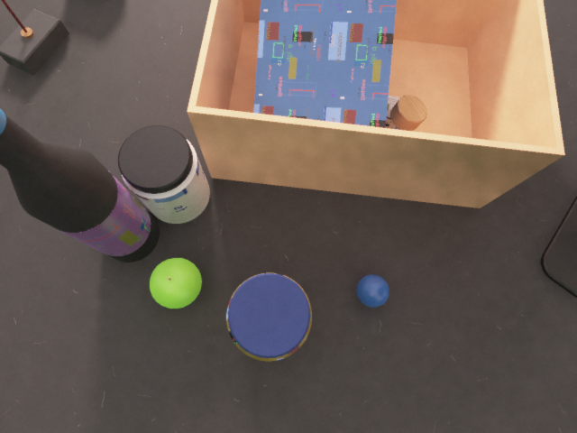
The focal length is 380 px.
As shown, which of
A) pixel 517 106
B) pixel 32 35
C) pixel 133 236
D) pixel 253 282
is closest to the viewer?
pixel 253 282

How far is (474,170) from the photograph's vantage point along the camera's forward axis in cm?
45.0

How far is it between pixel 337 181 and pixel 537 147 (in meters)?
0.232

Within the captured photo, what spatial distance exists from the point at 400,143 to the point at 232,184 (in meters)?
0.252

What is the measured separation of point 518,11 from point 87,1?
675 mm

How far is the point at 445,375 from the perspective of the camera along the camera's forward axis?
48.4 cm

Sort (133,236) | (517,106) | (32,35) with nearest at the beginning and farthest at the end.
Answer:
(133,236)
(517,106)
(32,35)

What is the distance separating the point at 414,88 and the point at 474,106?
98 mm

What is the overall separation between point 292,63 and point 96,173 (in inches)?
10.94

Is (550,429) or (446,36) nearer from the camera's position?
(550,429)

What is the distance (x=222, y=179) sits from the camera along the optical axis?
0.554 metres

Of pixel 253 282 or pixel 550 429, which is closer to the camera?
pixel 253 282

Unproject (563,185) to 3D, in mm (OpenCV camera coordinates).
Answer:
(420, -48, 576)

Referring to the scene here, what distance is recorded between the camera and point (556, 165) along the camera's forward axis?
58.6 cm

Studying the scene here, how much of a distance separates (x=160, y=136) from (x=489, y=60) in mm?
487

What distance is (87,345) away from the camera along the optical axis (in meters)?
0.476

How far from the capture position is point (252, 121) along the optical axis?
398 millimetres

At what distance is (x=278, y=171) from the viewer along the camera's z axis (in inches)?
20.10

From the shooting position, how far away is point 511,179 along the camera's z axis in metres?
0.462

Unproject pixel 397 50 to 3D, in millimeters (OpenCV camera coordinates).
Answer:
(184, -281, 638)

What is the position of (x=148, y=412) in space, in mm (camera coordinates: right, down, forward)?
(-170, 238, 456)

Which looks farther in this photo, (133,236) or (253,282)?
(133,236)

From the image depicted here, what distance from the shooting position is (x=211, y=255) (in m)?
0.519
